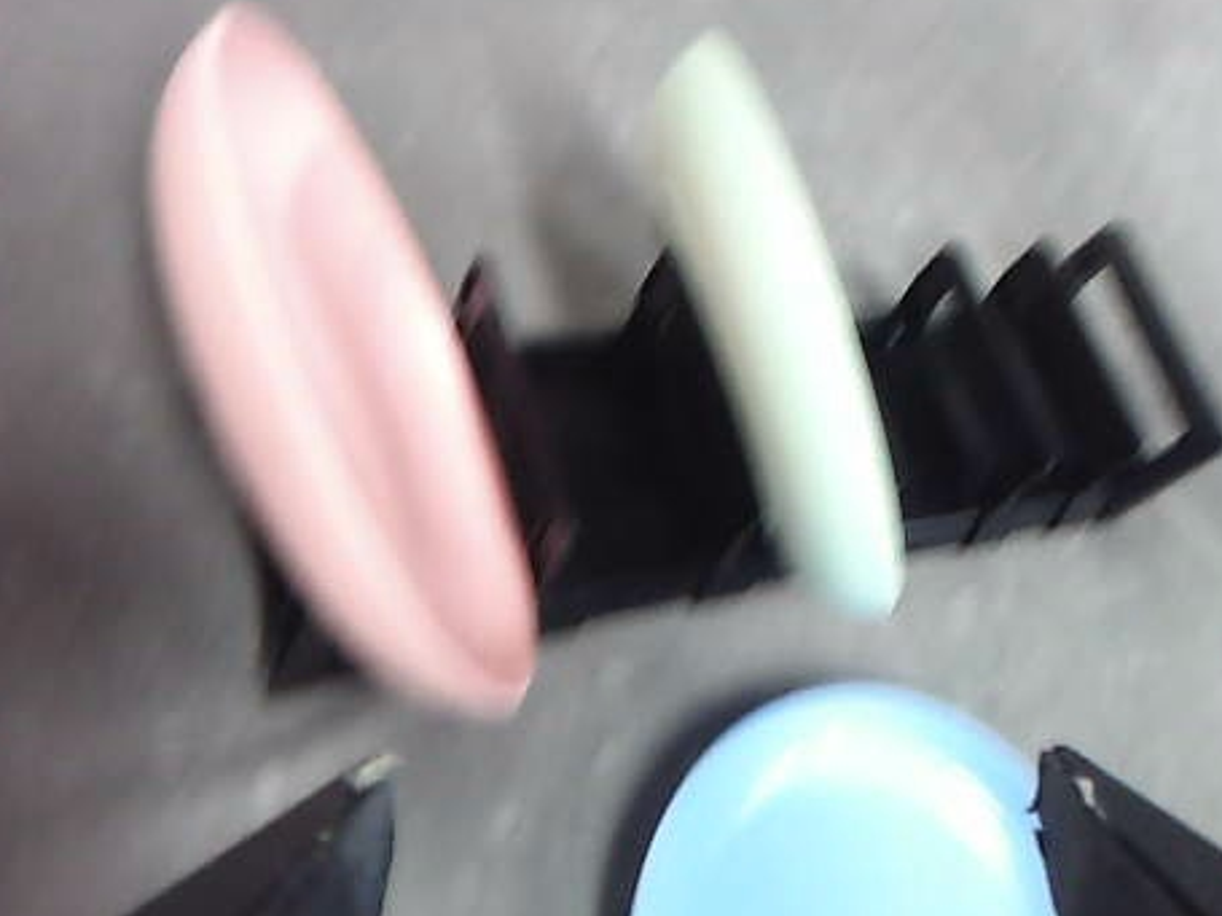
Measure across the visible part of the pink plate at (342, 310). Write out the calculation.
Physical span ~ 17.7 cm
Edge pixels: (201, 31), (457, 704)
Span in pixels = sqrt((457 - 201)**2 + (704 - 31)**2) = 720 px
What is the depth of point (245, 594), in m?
0.401
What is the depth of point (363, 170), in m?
0.411
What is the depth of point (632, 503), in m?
0.470
